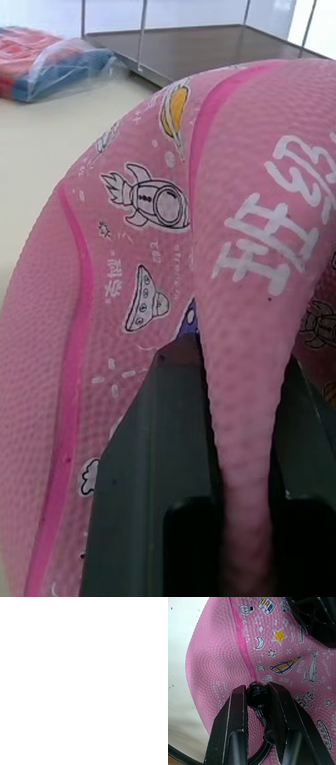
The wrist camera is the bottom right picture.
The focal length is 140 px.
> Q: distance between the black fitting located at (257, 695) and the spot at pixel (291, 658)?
about 38 millimetres
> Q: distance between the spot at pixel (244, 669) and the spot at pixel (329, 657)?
about 61 millimetres
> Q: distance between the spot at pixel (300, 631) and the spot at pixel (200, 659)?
about 78 millimetres
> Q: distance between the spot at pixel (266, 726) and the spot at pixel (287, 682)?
about 37 millimetres
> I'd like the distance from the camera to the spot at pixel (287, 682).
about 106 millimetres
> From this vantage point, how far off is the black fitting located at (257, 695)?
about 91 millimetres
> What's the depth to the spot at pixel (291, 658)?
about 102 millimetres
